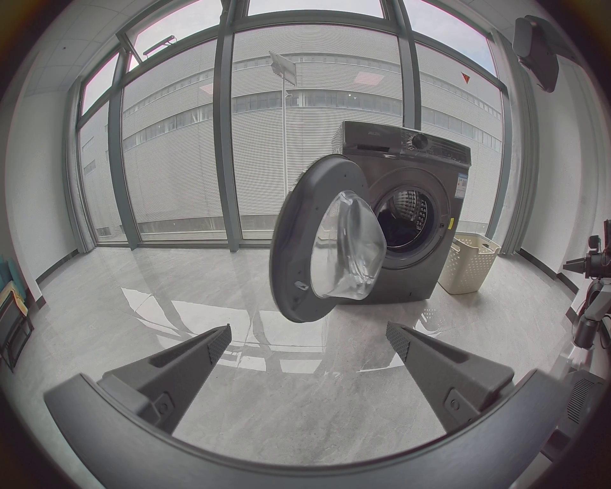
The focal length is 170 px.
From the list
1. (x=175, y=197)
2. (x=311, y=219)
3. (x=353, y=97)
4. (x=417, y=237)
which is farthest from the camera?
(x=175, y=197)

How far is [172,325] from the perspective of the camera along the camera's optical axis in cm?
65.7

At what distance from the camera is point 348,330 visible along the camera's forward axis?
2.258ft

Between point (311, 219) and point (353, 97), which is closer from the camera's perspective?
point (311, 219)

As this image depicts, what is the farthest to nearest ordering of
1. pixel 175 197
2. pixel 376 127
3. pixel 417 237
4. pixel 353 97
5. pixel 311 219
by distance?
pixel 175 197 → pixel 353 97 → pixel 417 237 → pixel 376 127 → pixel 311 219

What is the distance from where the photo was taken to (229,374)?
494mm

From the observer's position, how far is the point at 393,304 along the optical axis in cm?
81.3

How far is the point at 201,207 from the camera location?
1.390 metres

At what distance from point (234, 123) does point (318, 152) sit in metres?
0.722

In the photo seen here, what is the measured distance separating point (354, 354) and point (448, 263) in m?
0.822

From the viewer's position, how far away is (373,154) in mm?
513

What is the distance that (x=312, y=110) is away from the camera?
3.421 ft

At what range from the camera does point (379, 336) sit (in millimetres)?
648

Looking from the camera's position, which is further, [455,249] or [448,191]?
[455,249]

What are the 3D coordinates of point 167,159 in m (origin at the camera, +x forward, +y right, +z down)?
(1.176, -1.298, -0.798)

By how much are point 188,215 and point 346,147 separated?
5.228 ft

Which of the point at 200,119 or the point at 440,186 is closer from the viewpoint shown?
the point at 440,186

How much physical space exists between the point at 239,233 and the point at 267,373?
119.7 cm

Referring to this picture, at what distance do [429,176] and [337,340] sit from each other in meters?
0.777

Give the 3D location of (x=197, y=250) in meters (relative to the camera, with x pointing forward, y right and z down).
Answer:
(1.441, -1.052, 0.058)

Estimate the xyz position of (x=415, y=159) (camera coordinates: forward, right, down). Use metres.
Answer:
(0.501, 0.410, -0.315)

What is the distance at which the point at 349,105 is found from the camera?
1.012m

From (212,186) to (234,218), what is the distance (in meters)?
0.367
